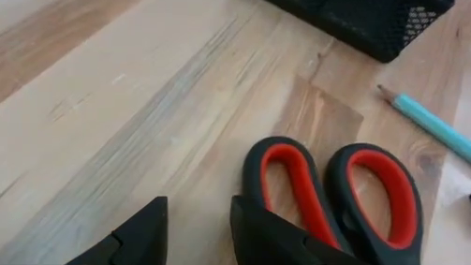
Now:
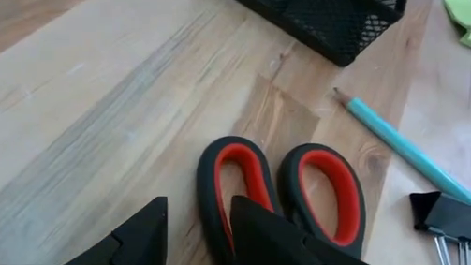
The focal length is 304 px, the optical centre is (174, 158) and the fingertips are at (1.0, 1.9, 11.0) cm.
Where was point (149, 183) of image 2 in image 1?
[193, 187]
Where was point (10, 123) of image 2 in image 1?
[60, 133]
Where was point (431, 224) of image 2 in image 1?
out of view
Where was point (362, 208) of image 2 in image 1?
[419, 209]
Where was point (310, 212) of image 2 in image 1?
[361, 212]
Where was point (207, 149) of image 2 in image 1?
[251, 150]
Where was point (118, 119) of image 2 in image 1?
[160, 125]
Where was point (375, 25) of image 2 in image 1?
[421, 17]
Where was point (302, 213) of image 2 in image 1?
[353, 213]
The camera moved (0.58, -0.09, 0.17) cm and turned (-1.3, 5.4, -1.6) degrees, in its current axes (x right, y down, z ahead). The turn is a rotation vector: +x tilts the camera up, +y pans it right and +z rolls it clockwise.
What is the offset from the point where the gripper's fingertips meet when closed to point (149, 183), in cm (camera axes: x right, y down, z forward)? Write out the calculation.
In image 1: (193, 187)
Lens distortion: small
With the camera's turn undone = (193, 187) rotated by (1.3, -5.4, 1.6) degrees = (164, 180)
Parallax in x = 164 - 149 = 15 px
Pixels from centre = 164 - 174 = -10 px
Depth = (focal length * move right - pixels from centre * move ahead) / parallax = (304 * 0.58 - (-10) * 0.17) / 15 = (176.32 - (-1.7)) / 15 = 178.02 / 15 = 11.9 cm
Right of the camera = (x - centre x) * depth / focal length = (149 - 174) * 11.9 / 304 = -1.0 cm
Down from the camera = (y - centre y) * depth / focal length = (183 - 158) * 11.9 / 304 = 1.0 cm
From the fingertips = (right, down, depth) - fingertips = (-1.0, 1.0, 11.9) - (1.0, 1.9, 11.0) = (-2.0, -0.9, 0.9) cm
Would the fingertips close on that exact spot? maybe
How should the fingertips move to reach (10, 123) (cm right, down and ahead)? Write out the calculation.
In image 1: (60, 133)
Lens distortion: small
With the camera's turn undone = (60, 133) rotated by (1.3, -5.4, 1.6) degrees = (27, 121)
Parallax in x = 27 - 10 = 17 px
Pixels from centre = 27 - 174 = -147 px
Depth = (focal length * move right - pixels from centre * move ahead) / parallax = (304 * 0.58 - (-147) * 0.17) / 17 = (176.32 - (-24.99)) / 17 = 201.31 / 17 = 11.8 cm
Right of the camera = (x - centre x) * depth / focal length = (10 - 174) * 11.8 / 304 = -6.4 cm
Down from the camera = (y - centre y) * depth / focal length = (123 - 158) * 11.8 / 304 = -1.4 cm
From the fingertips = (right, down, depth) - fingertips = (-6.4, -1.4, 11.8) - (1.0, 1.9, 11.0) = (-7.4, -3.3, 0.8) cm
Would the fingertips close on that exact spot? no
